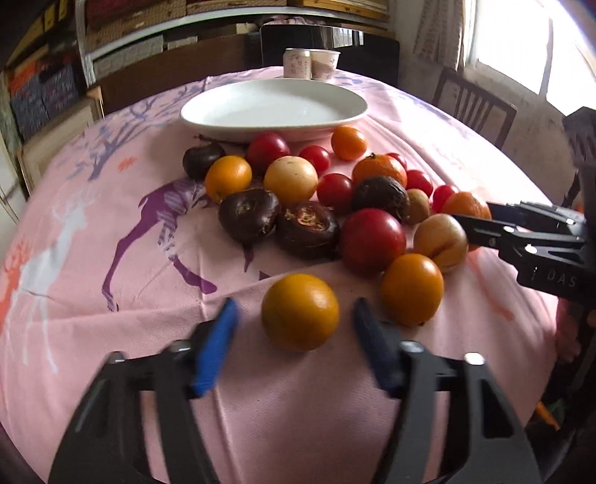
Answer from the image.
Of pixel (125, 223) and pixel (387, 178), is the latter farther from the camera? No
Which one is less deep in the scene, pixel (402, 163) or pixel (152, 385)? Pixel (152, 385)
Tell me whether pixel (158, 358) is closer to the camera than pixel (119, 318). Yes
What's the depth of pixel (386, 67) in this frame? Round it. 110 centimeters
Please estimate how far pixel (402, 163) lies from pixel (387, 178). Round it. 7 centimeters
